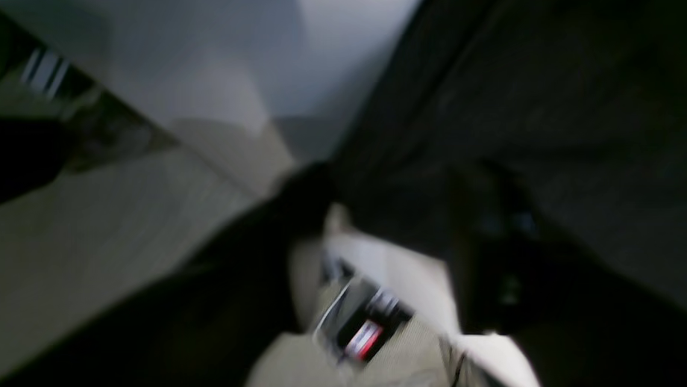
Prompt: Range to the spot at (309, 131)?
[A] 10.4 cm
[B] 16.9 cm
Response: [B]

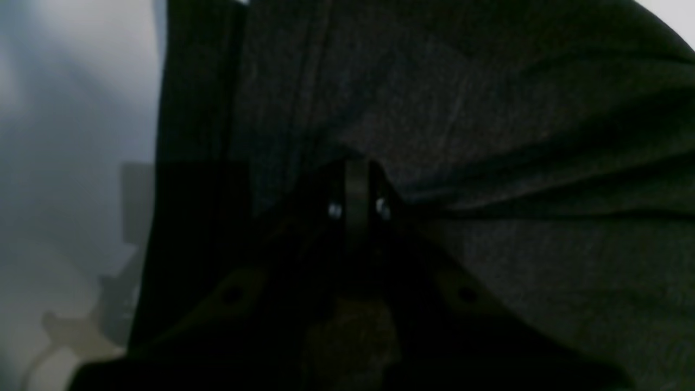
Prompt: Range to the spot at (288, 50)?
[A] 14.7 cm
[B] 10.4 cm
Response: [B]

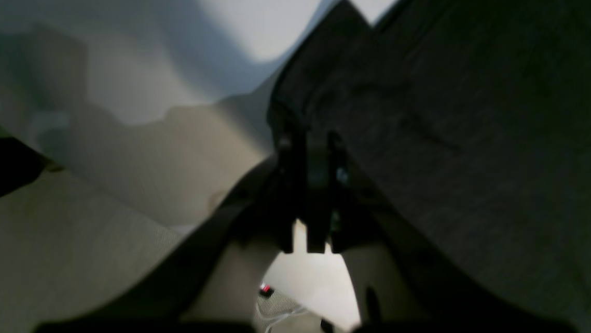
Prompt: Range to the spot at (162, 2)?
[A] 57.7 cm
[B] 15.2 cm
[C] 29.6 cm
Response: [B]

